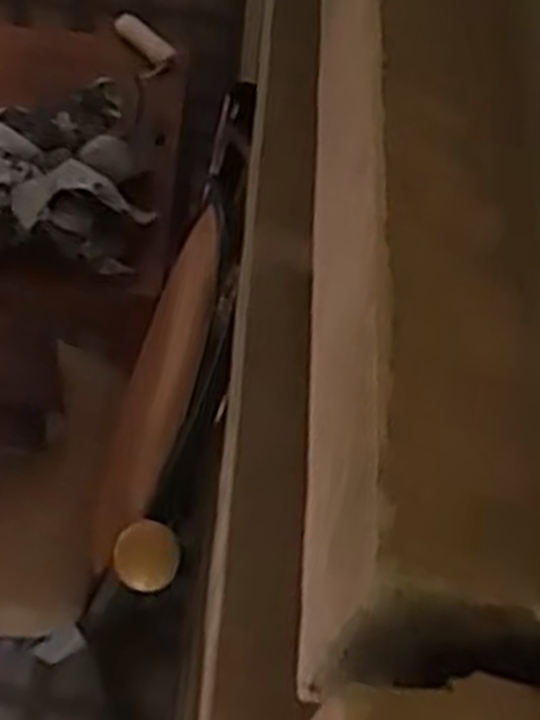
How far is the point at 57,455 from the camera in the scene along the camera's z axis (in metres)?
1.141

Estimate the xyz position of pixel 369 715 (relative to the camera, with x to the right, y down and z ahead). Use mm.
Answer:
(15, 54, 171)

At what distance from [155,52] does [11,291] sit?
42.5 centimetres

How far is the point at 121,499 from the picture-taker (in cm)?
111.1

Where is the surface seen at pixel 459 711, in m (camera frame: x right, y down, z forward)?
(0.029, 0.053, 0.173)

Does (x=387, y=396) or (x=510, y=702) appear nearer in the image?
(x=510, y=702)

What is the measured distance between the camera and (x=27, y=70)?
144.3 centimetres

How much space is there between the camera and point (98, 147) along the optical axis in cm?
128.9

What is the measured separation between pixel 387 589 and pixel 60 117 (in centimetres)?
128.5

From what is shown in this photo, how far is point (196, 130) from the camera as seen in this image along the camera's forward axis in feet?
6.293

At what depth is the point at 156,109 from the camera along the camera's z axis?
1.450 metres

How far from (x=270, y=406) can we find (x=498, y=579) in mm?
372

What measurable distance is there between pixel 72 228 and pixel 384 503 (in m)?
1.109

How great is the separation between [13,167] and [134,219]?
162 millimetres

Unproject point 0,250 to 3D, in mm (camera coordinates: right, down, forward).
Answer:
(-325, -132, 1256)

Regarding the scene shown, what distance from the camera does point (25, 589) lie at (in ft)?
3.618

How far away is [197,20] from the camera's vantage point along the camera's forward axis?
5.820ft

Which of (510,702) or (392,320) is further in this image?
(392,320)

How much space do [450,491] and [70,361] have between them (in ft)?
3.428

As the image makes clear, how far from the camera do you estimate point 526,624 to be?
0.603 feet
